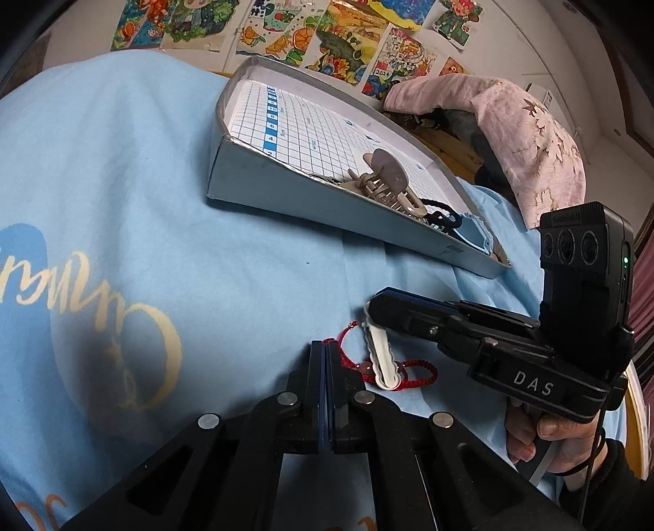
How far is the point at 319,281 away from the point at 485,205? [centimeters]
About 39.7 cm.
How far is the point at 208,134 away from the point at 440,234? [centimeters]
About 17.0 cm.
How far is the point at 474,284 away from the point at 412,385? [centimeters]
About 14.4 cm.
